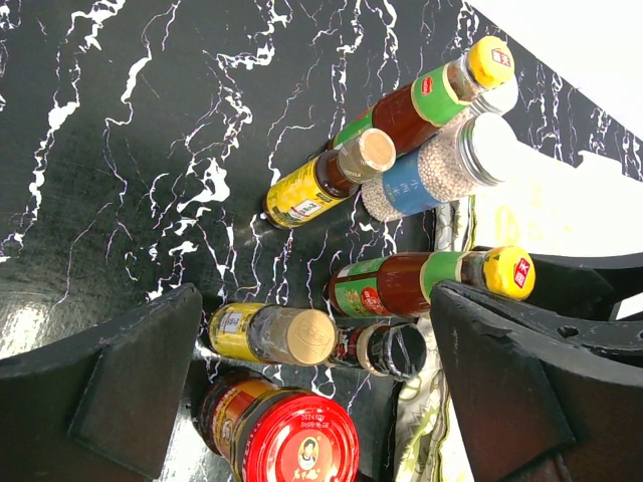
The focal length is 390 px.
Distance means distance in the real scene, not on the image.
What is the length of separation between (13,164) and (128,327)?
26.1cm

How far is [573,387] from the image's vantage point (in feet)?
0.22

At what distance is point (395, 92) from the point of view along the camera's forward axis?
31.9cm

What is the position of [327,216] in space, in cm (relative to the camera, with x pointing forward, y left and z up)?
(39.5, -0.4, 2.9)

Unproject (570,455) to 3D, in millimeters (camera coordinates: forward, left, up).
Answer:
(70, -45, -38)

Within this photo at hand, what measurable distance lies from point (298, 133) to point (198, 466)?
12.16 inches

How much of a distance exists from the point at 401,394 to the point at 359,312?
0.12 m

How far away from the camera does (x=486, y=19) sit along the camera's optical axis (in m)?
0.59

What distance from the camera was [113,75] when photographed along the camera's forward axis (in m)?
0.32

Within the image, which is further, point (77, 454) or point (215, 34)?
point (215, 34)

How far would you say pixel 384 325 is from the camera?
0.979 feet

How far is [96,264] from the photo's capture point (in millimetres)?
291

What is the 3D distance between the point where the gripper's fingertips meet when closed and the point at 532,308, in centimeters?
13.2

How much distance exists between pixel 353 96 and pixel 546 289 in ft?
0.95

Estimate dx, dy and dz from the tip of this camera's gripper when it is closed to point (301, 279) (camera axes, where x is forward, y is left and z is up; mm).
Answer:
(221, 18, -14)

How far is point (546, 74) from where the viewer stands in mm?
645

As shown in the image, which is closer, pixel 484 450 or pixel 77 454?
pixel 77 454

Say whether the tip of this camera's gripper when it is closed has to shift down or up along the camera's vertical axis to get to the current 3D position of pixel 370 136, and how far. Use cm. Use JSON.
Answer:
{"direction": "up", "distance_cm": 8.6}

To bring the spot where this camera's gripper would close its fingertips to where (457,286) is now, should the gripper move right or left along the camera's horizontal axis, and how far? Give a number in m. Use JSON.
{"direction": "right", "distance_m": 0.083}

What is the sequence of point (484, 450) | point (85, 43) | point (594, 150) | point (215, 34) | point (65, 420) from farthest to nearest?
point (594, 150), point (215, 34), point (85, 43), point (484, 450), point (65, 420)

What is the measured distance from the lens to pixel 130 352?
92mm

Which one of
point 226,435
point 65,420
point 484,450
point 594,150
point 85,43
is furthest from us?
point 594,150

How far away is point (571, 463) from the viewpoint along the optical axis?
0.07 metres

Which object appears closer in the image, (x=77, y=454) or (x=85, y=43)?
(x=77, y=454)

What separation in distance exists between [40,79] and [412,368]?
351 millimetres

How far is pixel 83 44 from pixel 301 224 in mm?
229

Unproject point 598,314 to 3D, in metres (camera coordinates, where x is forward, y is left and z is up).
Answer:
(0.241, -0.171, -0.044)
